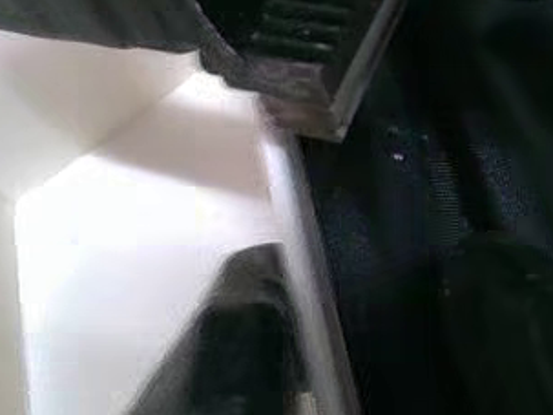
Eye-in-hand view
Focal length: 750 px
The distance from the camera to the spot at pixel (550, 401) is 6 centimeters.
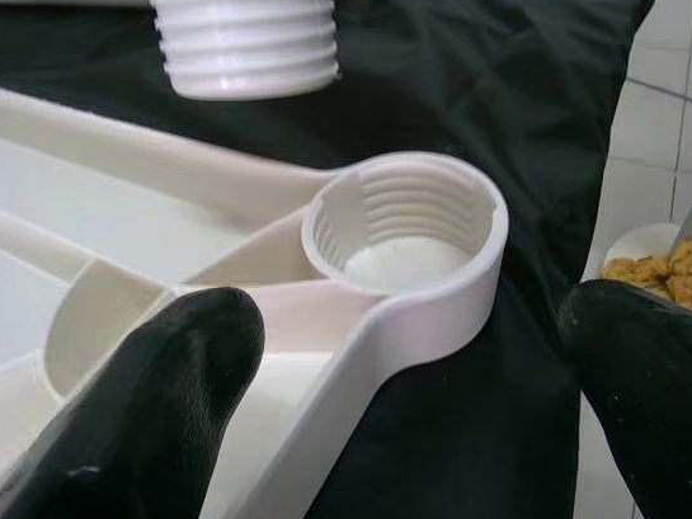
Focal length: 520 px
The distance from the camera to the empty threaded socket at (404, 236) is 19 centimeters.
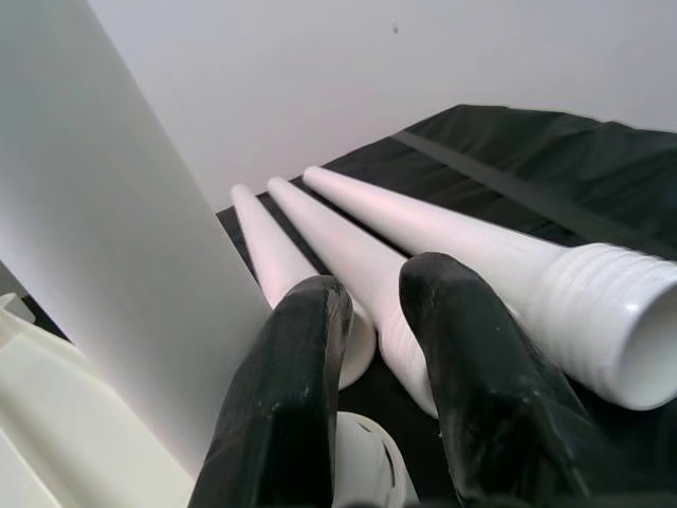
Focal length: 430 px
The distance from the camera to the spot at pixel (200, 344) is 7 centimeters.
